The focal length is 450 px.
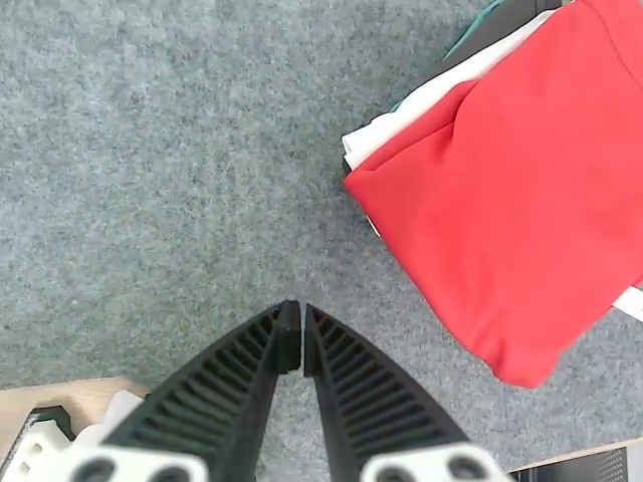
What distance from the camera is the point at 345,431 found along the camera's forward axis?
8.6 centimetres

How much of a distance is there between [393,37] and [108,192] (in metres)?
0.184

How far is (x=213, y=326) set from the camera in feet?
0.808

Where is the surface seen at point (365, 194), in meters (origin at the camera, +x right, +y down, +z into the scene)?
(0.016, -0.023, 0.223)

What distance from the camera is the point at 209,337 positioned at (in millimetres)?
246

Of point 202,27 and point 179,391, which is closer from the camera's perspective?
point 179,391

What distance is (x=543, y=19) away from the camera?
0.252 meters

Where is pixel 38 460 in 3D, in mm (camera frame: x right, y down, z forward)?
(-147, 110, 226)

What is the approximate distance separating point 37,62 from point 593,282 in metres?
0.298

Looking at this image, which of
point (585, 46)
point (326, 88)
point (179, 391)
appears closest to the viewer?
point (179, 391)

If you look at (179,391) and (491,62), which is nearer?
(179,391)

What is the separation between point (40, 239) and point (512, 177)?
23.7 cm

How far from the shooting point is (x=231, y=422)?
8.6 centimetres

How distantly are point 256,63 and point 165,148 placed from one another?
6.8 cm

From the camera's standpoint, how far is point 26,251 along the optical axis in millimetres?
227

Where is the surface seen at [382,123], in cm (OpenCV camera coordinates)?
(2.7, -6.3, 24.0)

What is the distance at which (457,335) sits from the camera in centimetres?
24.0

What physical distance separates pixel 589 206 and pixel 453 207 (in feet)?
0.222

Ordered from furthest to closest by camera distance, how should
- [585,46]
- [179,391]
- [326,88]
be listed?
[326,88] > [585,46] > [179,391]

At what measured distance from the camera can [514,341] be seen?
234 mm

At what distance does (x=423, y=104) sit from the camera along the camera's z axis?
237mm

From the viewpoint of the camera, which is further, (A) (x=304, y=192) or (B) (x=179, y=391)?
(A) (x=304, y=192)

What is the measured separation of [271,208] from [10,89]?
0.139m
